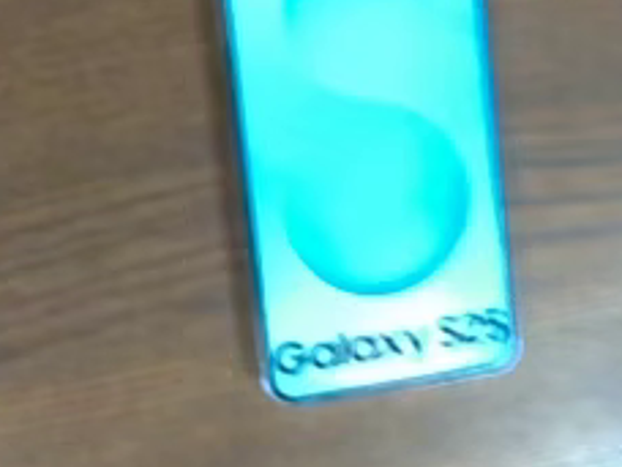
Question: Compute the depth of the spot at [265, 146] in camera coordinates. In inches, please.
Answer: 9.0in

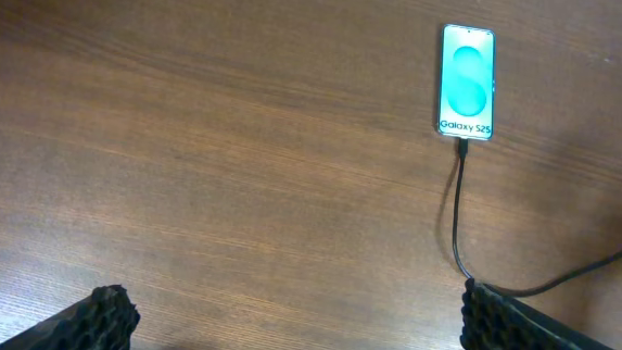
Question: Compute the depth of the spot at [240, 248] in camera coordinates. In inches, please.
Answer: 15.3in

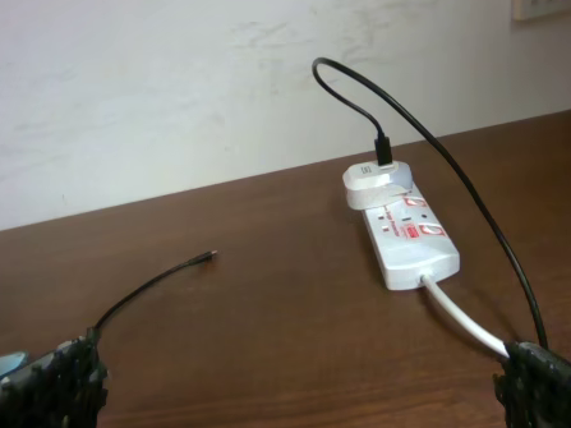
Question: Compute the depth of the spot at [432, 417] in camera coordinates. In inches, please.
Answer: 9.8in

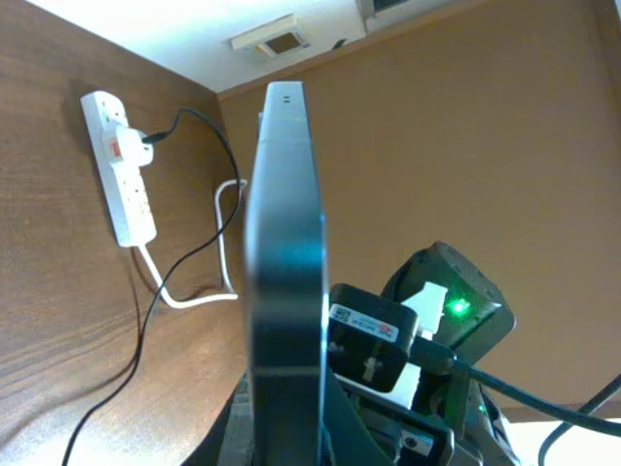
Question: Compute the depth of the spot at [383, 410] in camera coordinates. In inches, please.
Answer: 8.7in

